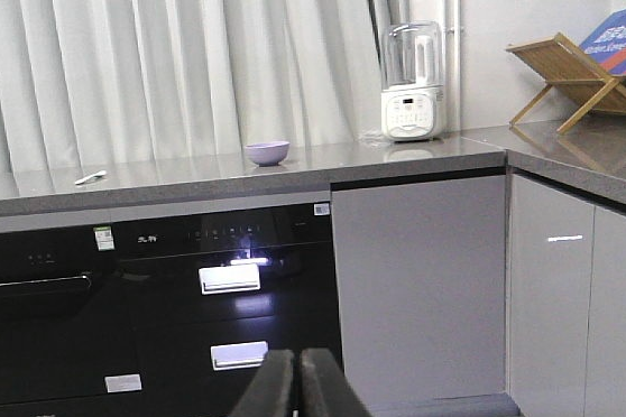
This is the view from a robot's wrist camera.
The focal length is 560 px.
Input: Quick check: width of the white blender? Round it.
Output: My estimate is 0.2 m.
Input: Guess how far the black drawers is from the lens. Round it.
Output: Roughly 1.5 m from the viewpoint.
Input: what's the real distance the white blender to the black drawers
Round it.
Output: approx 0.9 m
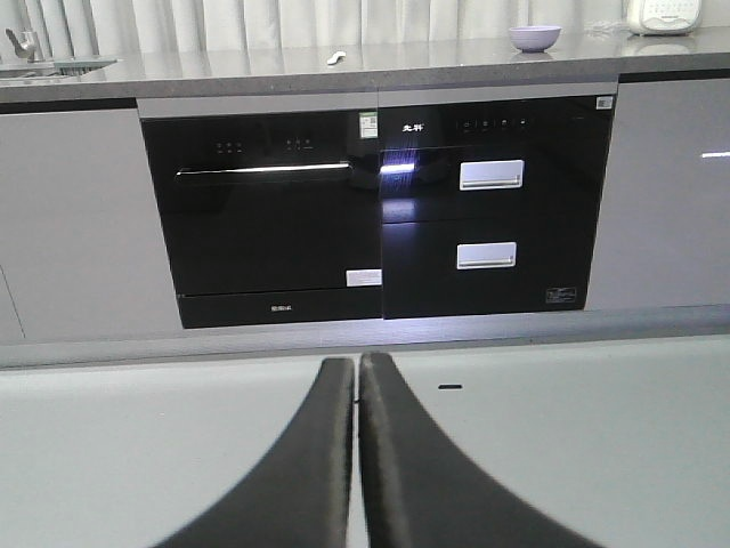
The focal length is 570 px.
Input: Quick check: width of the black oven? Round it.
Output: My estimate is 0.6 m.
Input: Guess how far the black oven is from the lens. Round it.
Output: Roughly 1.5 m from the viewpoint.
